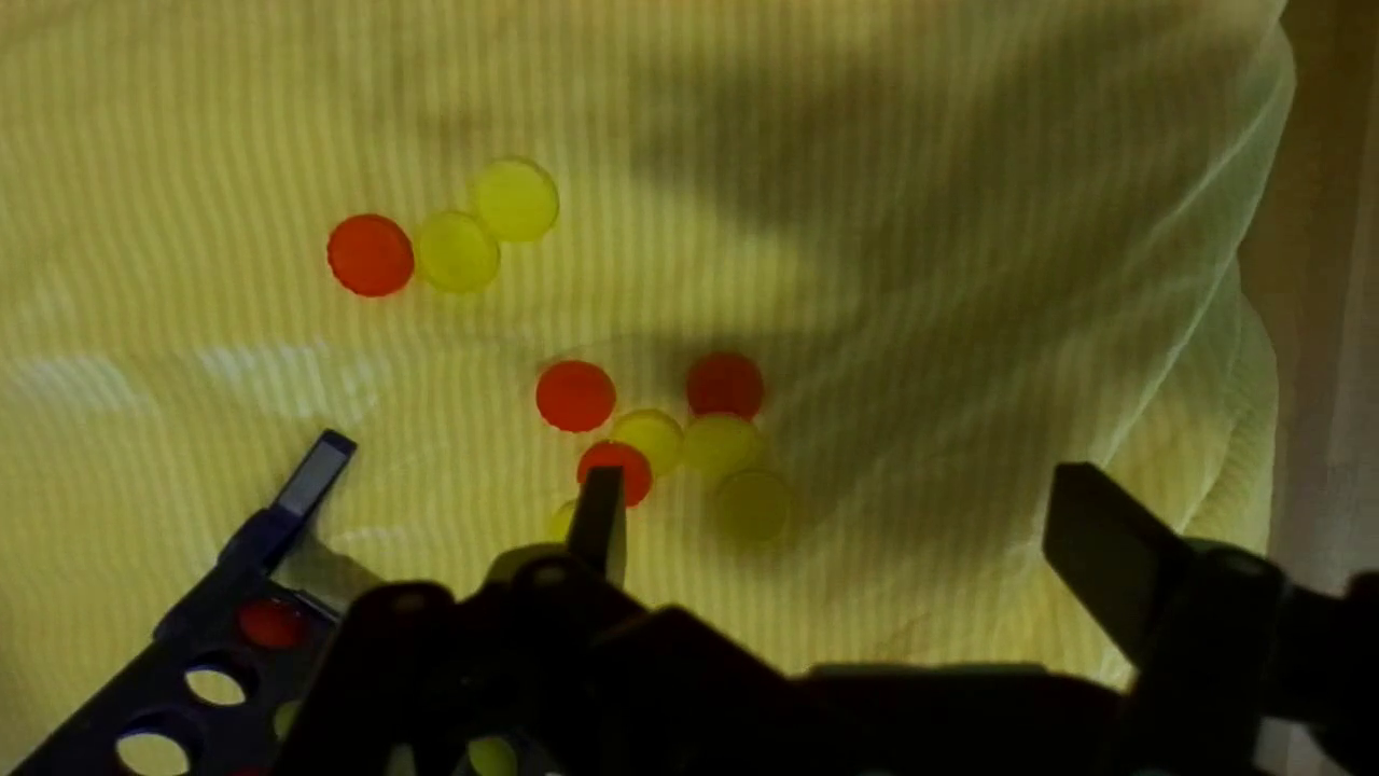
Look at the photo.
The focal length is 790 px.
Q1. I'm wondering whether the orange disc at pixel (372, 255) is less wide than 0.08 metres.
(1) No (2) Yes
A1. 2

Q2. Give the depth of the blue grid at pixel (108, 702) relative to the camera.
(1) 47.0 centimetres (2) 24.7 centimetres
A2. 2

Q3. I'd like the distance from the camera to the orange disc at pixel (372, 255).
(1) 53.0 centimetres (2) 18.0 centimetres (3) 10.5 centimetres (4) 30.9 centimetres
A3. 4

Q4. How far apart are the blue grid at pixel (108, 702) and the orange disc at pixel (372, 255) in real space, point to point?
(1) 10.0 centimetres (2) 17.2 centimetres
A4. 2

